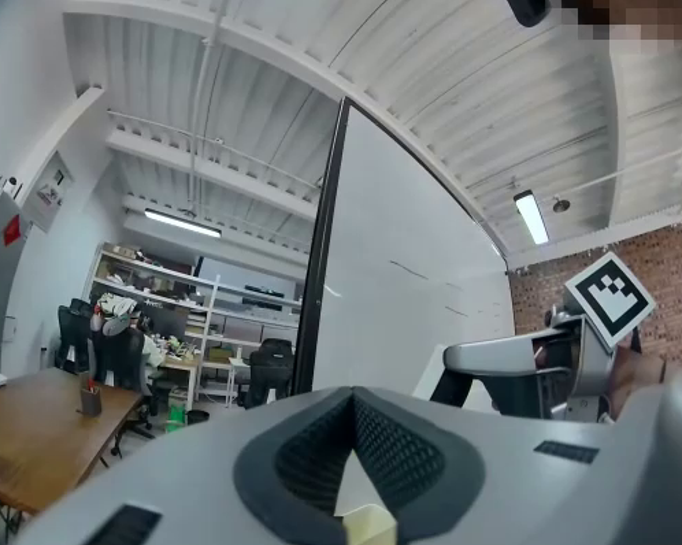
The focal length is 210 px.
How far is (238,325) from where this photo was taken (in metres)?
4.943

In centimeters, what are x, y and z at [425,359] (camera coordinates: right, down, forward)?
(16.3, 16.9, 36.5)

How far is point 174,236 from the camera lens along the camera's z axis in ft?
12.844

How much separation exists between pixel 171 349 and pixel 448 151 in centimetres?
440.8

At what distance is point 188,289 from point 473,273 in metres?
5.597

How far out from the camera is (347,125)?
0.396 metres

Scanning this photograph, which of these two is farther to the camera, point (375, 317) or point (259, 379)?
point (259, 379)

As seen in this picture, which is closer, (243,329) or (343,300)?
(343,300)

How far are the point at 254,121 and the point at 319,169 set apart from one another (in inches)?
37.84

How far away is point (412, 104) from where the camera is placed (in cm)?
156.9

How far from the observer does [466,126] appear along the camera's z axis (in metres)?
1.652

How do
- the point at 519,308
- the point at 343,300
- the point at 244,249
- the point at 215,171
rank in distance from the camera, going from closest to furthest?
the point at 343,300 → the point at 215,171 → the point at 519,308 → the point at 244,249

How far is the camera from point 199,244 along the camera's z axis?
4.192 meters

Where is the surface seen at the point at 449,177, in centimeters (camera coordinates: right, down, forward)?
(122.0, -109.4, 206.9)

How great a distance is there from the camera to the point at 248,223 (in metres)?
4.004

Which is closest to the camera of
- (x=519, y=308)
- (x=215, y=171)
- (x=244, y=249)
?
(x=215, y=171)

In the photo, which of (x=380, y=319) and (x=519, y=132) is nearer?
(x=380, y=319)

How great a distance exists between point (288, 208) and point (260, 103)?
4.851 feet

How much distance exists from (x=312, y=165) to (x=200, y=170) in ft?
4.850

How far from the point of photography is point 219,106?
5.408 ft

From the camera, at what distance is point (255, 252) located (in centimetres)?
482.5

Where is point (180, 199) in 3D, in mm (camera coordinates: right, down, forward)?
(-2974, -1364, 3235)

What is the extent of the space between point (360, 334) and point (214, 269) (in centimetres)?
558.6
